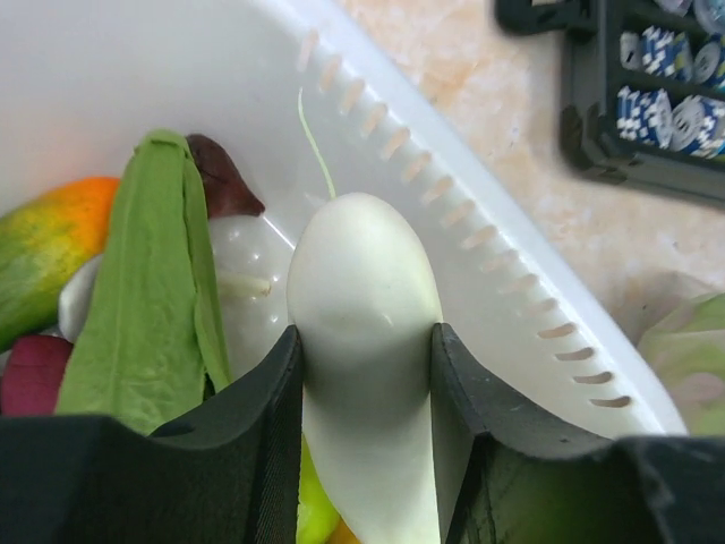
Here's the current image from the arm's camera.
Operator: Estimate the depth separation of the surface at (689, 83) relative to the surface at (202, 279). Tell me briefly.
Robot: 4.6 in more distance.
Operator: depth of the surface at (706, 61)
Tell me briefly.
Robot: 13.6 in.
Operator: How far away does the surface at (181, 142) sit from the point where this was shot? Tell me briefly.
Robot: About 9.1 in from the camera.
